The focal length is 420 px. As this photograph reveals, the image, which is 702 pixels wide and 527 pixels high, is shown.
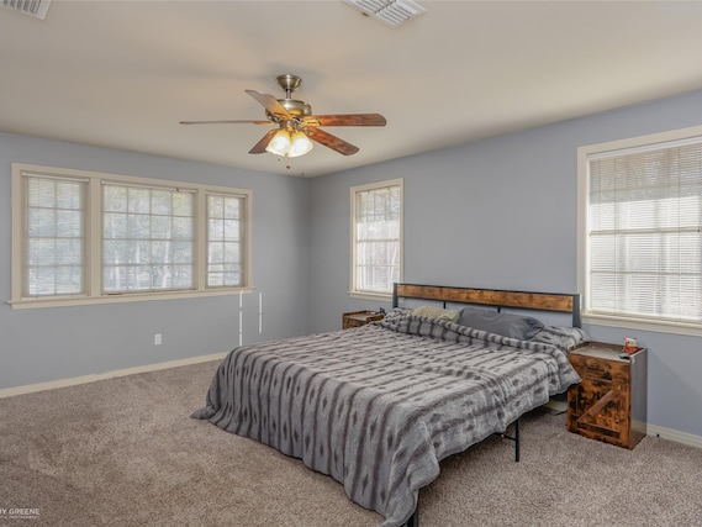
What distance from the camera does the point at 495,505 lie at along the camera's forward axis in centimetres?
232

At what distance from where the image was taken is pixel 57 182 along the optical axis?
440cm

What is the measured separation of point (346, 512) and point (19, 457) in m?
2.25

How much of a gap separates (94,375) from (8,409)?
0.90 metres

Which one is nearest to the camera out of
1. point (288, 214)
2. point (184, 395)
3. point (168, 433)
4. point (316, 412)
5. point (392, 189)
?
point (316, 412)

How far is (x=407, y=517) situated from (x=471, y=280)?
2.84 meters

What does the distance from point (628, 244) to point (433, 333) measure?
1.74 m

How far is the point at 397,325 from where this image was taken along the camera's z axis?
167 inches

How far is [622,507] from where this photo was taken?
2319mm

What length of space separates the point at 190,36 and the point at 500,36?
5.50ft

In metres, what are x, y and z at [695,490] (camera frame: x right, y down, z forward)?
(2.00, 1.32, 2.50)

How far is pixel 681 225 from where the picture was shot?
3.17m

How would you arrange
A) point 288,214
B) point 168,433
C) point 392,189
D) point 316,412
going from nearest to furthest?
point 316,412, point 168,433, point 392,189, point 288,214

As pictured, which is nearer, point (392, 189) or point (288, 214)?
point (392, 189)

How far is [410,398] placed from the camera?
2305 millimetres

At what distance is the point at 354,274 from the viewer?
5.81 m

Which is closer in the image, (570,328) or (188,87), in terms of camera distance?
(188,87)

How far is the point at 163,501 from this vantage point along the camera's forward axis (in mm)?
2330

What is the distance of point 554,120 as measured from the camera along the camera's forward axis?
3710 millimetres

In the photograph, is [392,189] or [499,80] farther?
[392,189]

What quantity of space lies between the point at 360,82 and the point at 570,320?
8.67ft

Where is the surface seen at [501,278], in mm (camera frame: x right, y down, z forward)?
(1476, 146, 4180)

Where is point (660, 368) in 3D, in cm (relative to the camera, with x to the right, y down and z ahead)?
(234, 79, 324)
